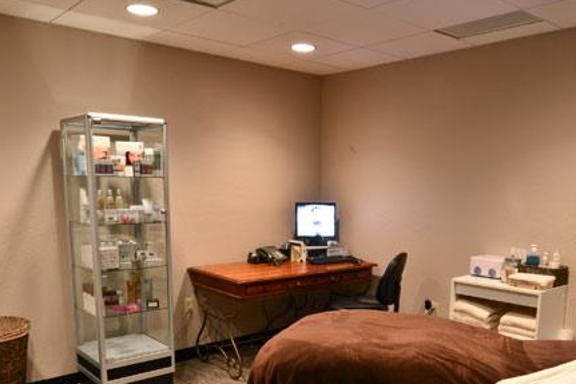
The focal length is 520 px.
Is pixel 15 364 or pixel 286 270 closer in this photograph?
pixel 15 364

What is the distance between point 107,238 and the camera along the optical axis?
137 inches

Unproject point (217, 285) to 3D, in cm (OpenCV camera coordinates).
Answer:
(-53, 74, 394)

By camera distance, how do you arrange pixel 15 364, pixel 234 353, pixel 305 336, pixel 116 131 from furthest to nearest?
pixel 234 353
pixel 116 131
pixel 15 364
pixel 305 336

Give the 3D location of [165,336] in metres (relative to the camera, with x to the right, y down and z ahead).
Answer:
(-0.89, 1.08, 3.73)

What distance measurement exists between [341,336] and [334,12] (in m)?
1.96

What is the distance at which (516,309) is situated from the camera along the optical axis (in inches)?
135

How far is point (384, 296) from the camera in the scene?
389cm

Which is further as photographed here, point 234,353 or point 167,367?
point 234,353

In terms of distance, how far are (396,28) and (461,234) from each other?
1560mm

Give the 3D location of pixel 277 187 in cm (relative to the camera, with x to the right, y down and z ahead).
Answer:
(-8, 1, 476)

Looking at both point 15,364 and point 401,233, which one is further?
point 401,233

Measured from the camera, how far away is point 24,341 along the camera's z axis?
10.2ft

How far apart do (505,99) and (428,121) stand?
64 cm

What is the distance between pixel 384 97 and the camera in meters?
4.55

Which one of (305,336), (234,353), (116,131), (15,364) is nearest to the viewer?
(305,336)

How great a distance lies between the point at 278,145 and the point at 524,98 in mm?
2046

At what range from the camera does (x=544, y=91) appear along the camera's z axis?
3512 millimetres

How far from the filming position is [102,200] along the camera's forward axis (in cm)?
348

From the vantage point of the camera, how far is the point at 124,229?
361cm

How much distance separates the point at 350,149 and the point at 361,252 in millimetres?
930

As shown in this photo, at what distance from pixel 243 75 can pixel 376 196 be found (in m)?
1.49

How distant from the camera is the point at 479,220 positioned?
12.6 feet
